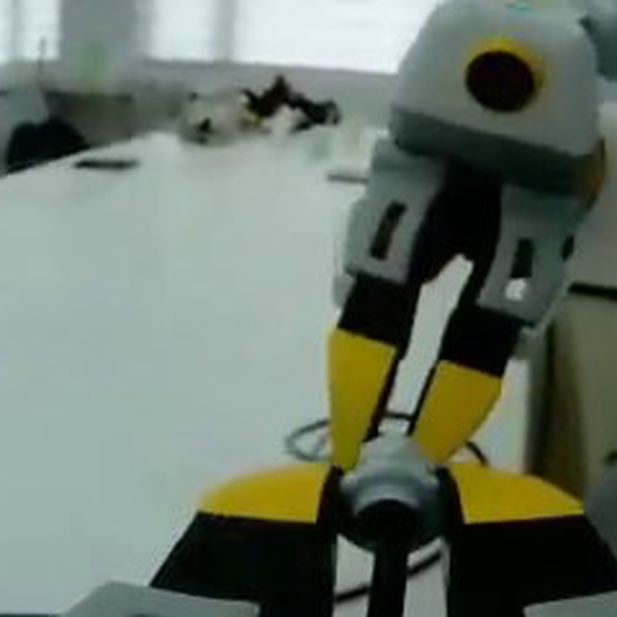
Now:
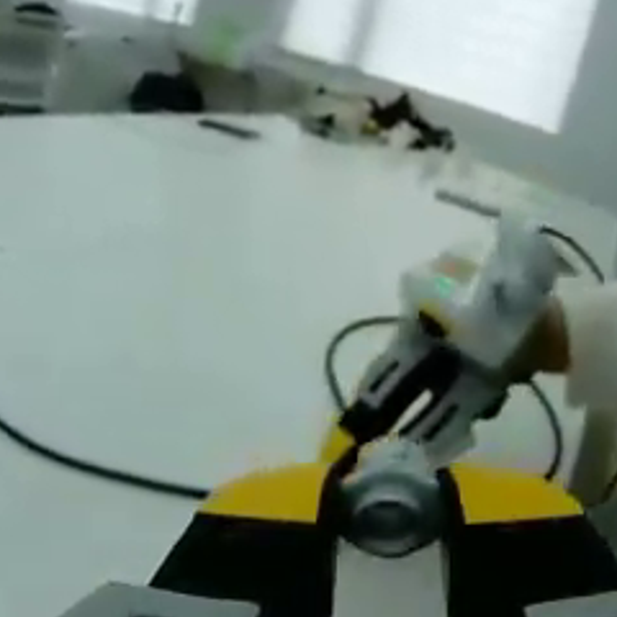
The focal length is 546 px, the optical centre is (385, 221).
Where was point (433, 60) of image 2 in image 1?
[302, 34]
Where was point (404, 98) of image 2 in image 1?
[280, 81]
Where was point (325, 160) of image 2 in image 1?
[210, 169]
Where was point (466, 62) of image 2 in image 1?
[337, 29]
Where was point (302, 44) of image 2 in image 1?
[169, 50]
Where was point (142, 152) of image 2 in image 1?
[20, 218]
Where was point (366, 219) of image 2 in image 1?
[257, 229]
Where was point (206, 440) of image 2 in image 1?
[126, 547]
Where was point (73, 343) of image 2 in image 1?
out of view
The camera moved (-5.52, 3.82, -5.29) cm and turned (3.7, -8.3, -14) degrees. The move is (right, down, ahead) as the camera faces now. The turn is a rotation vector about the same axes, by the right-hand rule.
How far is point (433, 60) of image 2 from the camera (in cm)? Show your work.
In image 1: (302, 34)
Lens distortion: too large to triangulate
Depth: about 256.3 cm
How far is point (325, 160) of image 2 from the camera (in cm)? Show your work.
In image 1: (210, 169)
Lens distortion: too large to triangulate
Depth: about 138.7 cm
